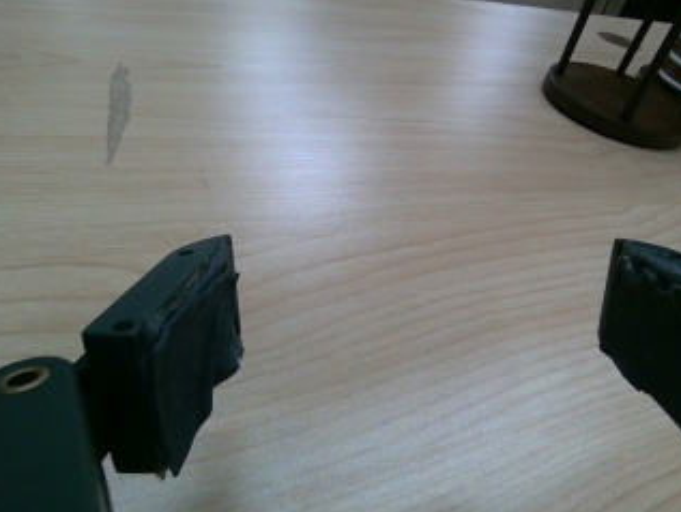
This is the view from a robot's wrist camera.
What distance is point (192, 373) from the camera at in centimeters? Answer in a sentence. It's roughly 8.0 cm from the lens.
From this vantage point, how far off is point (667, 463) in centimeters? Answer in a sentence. I'd estimate 13.1 cm.
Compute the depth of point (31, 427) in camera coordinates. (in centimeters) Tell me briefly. Looks like 5.7 cm.
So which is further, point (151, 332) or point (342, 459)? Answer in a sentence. Point (342, 459) is farther.
